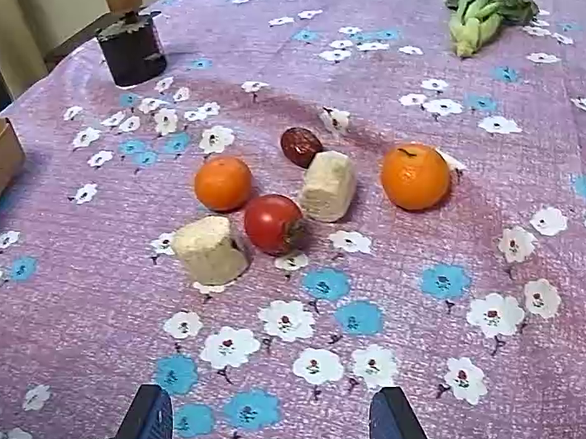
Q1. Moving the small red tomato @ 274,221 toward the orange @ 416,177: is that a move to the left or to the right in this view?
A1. Right

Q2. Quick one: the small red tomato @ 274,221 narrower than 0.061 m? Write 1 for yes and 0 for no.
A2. 1

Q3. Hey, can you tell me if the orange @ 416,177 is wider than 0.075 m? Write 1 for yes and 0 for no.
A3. 0

